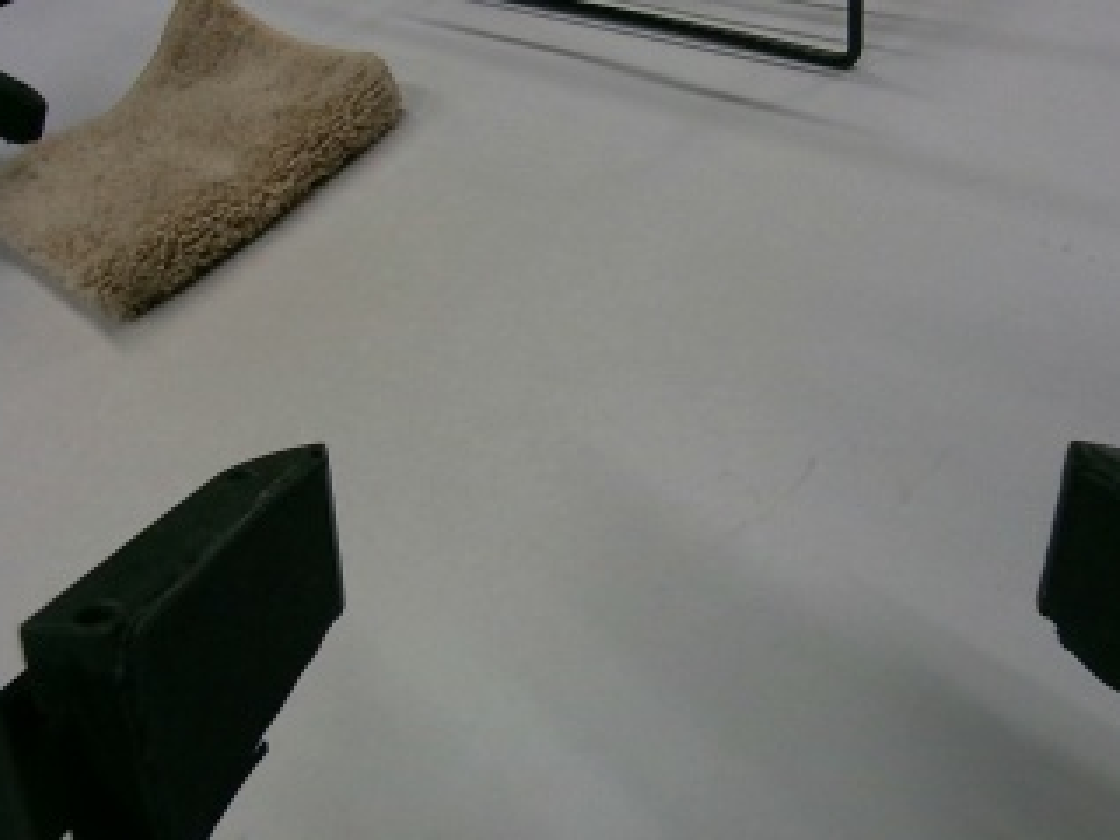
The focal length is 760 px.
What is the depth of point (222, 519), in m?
0.07
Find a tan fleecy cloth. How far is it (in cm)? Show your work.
Pixel: (141, 194)
Endpoints: (54, 274), (306, 46)
Apparent size = √((306 − 54)² + (274 − 46)²) = 340 px
Real size ≈ 12.2 cm
Depth = focal length × real size ÷ apparent size = 760 × 12.2 ÷ 340 = 27.3 cm
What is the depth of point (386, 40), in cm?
33.2
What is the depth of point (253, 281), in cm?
24.0
